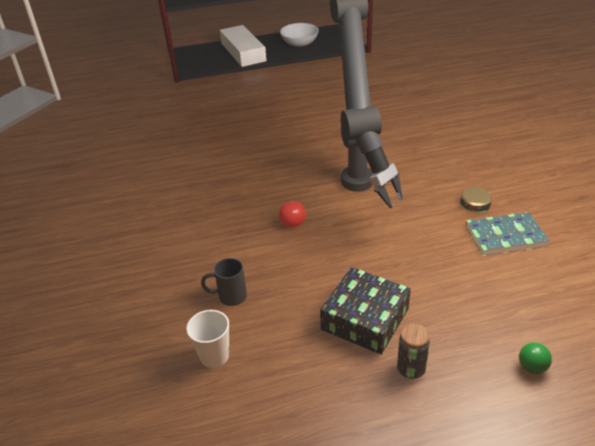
| nearer the camera, the book @ (506, 234) or the cup @ (210, 331) | The cup. |
| the mug @ (228, 286) vs the surface at (226, 231) nearer | The mug @ (228, 286). |
| the book @ (506, 234) ↔ the mug @ (228, 286) distance | 0.75 metres. |
| the surface at (209, 248)-the box @ (365, 310) closer to camera | The box @ (365, 310). |
| the surface at (397, 324) depth estimate | 1.40 metres. |
